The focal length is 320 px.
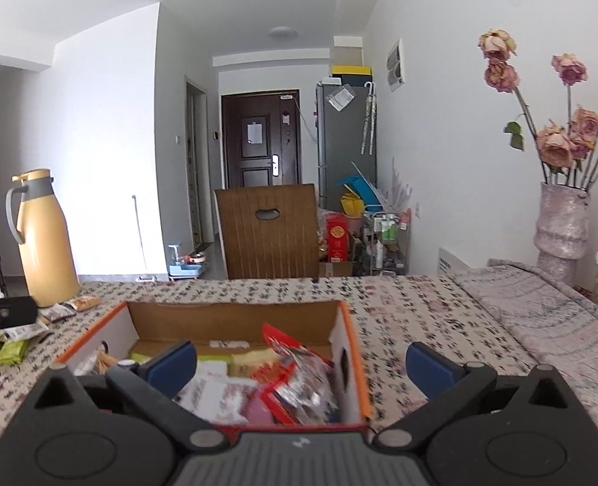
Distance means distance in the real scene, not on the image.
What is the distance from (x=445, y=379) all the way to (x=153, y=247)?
296.4 centimetres

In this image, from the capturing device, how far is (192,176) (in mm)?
3600

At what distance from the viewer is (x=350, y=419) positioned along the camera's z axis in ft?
0.788

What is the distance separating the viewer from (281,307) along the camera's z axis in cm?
42.1

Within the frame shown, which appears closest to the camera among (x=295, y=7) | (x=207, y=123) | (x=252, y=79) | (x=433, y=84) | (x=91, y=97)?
(x=433, y=84)

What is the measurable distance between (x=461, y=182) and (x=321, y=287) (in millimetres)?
967

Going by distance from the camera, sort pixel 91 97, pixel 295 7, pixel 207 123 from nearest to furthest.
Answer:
pixel 91 97 < pixel 295 7 < pixel 207 123

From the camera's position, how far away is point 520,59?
688 mm

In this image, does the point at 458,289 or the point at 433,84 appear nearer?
the point at 458,289

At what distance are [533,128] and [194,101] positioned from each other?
400.0cm

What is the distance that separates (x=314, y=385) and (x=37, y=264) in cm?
66.0

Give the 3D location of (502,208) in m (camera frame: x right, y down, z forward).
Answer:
(0.692, -0.131, 0.935)

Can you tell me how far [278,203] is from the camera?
4.066ft

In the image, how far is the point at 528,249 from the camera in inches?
31.27

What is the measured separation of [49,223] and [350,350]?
0.667 metres

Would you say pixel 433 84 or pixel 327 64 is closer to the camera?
pixel 433 84

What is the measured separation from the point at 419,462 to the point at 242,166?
4870mm

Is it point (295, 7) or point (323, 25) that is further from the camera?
point (323, 25)

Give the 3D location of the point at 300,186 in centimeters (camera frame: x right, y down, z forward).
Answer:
(0.7, -22.2, 126.3)

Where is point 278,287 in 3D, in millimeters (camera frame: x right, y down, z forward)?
(-42, 91, 652)

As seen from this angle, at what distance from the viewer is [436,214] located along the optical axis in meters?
1.571

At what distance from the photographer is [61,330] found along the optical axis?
1.516 ft

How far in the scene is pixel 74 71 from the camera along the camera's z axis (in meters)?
2.269
